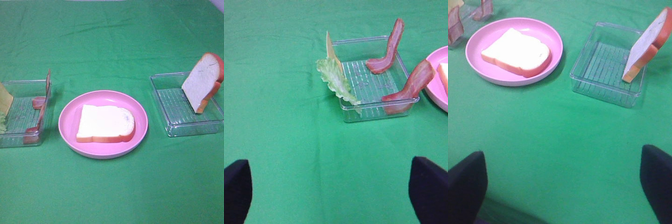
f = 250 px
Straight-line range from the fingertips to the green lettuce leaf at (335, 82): 12.4 inches.
